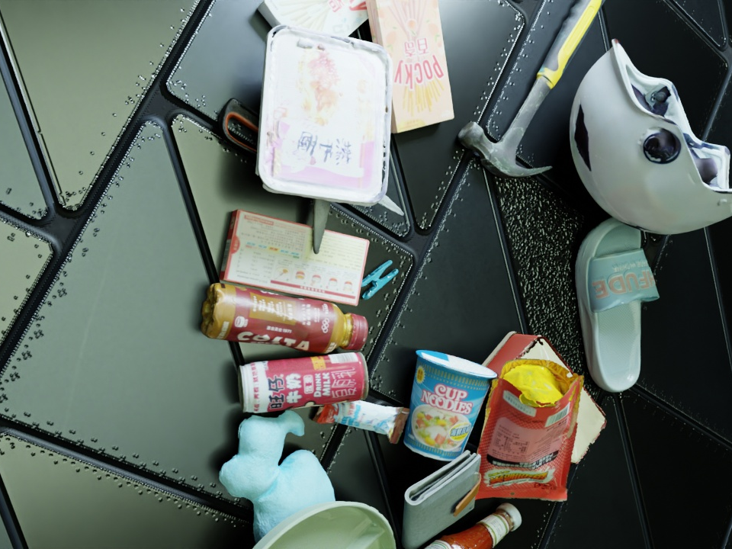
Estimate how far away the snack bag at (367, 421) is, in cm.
79.7
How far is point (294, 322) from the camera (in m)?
0.72
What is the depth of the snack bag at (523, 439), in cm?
84.0
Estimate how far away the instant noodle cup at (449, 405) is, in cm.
82.2
